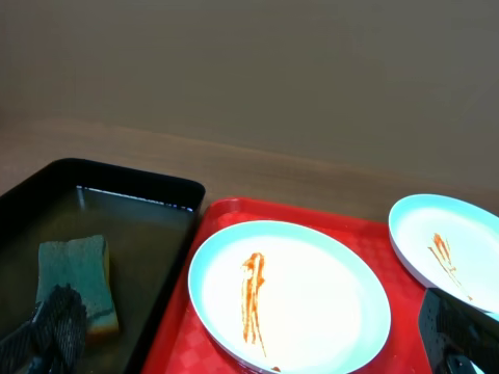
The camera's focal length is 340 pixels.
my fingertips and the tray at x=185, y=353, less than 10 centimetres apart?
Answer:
No.
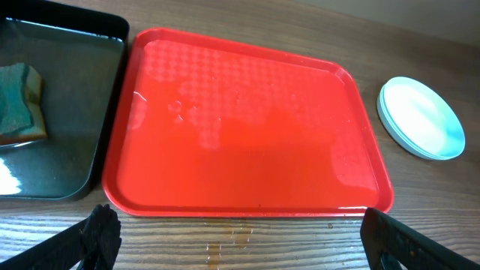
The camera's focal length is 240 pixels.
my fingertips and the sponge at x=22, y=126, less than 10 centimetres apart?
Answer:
No.
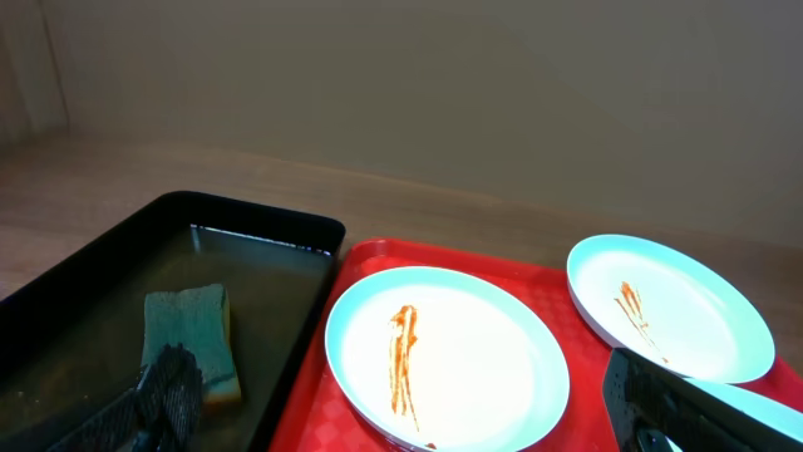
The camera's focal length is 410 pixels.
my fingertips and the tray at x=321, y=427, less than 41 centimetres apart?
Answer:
Yes.
